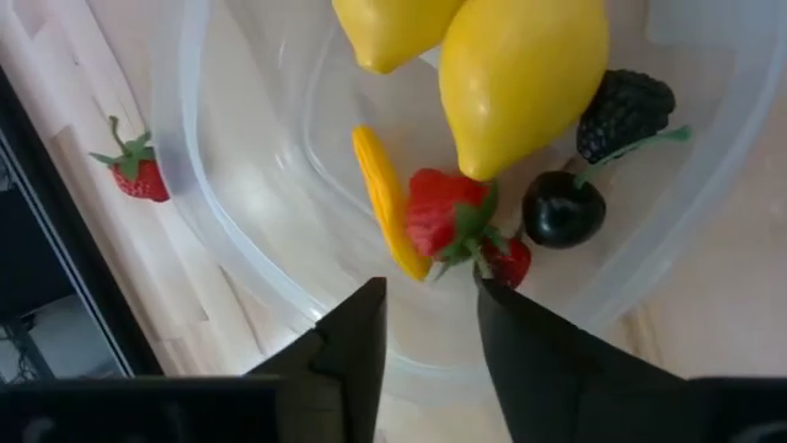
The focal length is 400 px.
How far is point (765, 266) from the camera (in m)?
0.12
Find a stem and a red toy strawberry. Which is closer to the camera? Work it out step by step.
Stem: at (624, 149), depth ~ 11.0 cm
Red toy strawberry: at (132, 166), depth ~ 21.9 cm
Comparison: 11.0 < 21.9
Closer: stem
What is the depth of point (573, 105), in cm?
9.9
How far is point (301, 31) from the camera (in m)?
0.17
